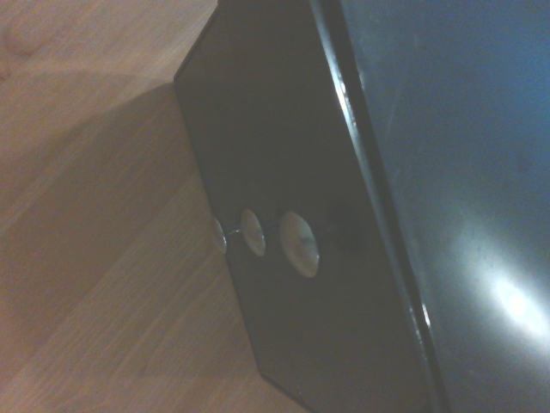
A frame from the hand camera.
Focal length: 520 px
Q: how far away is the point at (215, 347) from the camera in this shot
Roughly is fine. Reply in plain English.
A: The distance between the lens and the point at (215, 347) is 27 cm.
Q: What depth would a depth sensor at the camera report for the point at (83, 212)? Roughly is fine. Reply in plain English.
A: The distance from the camera to the point at (83, 212) is 25 cm.
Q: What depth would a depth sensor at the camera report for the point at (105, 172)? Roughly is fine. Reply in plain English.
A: From the viewpoint of this photo, the point at (105, 172) is 26 cm away.
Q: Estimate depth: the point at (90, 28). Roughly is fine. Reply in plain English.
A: From the viewpoint of this photo, the point at (90, 28) is 26 cm away.
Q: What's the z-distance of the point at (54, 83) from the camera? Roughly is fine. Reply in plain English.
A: The range from the camera to the point at (54, 83) is 25 cm.
